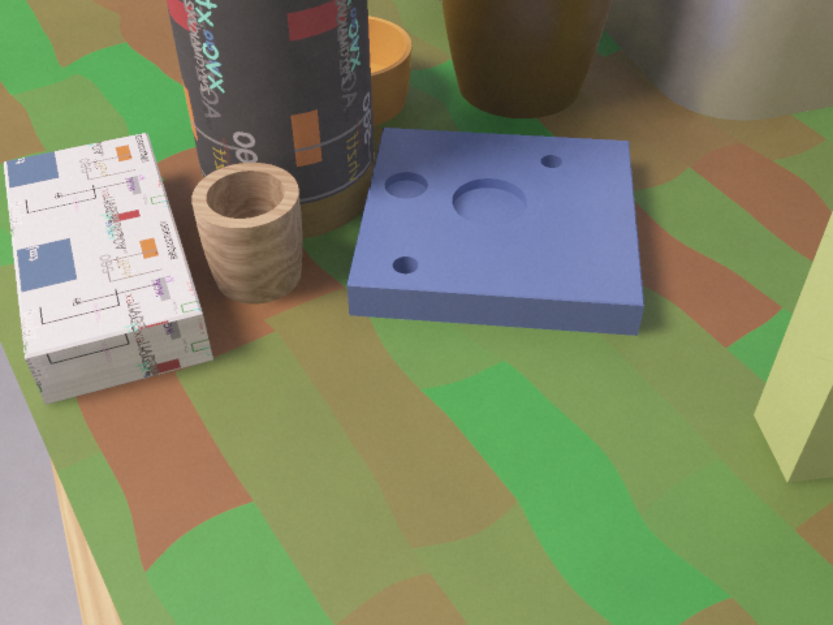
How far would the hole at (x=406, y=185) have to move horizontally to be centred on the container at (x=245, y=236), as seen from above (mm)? 58
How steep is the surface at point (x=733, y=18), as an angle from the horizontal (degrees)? 90
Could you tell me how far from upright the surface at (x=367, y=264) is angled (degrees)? 90
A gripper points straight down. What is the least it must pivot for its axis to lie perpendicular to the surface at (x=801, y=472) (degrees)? 90
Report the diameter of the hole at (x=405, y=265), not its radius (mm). 8
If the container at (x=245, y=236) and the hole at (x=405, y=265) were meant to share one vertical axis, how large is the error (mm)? 50
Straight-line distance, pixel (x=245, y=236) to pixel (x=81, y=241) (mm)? 55
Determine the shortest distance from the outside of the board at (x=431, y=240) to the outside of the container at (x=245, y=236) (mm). 17
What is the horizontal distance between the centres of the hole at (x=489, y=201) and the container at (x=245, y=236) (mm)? 81
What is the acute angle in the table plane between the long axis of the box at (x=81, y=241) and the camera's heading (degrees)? 20
